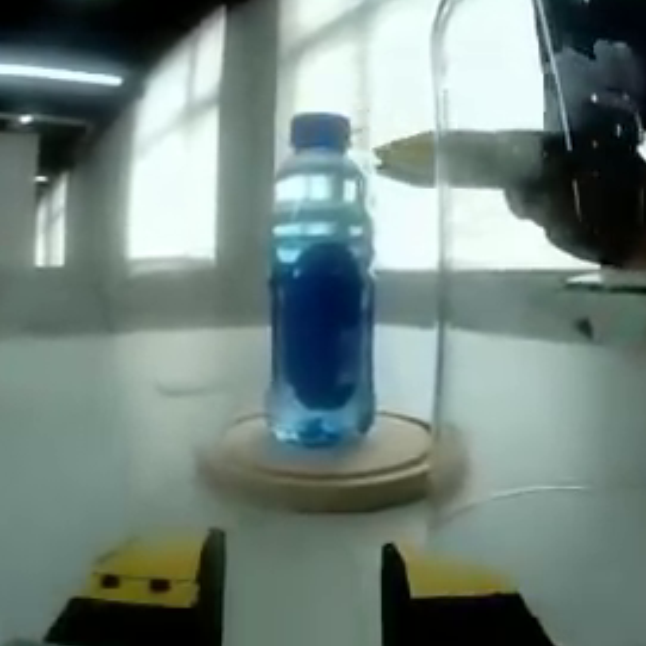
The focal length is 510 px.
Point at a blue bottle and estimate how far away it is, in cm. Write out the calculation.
Pixel: (323, 222)
Endpoints: (272, 280), (373, 280)
Size in pixels = 373 - 272 = 101 px
Physical size ≈ 6.2 cm
Distance = focal length · physical size / size in pixels = 510 · 6.2 / 101 = 31.3 cm
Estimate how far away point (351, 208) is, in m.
0.302
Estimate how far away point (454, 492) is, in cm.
28.8
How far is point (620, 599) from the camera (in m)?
0.161
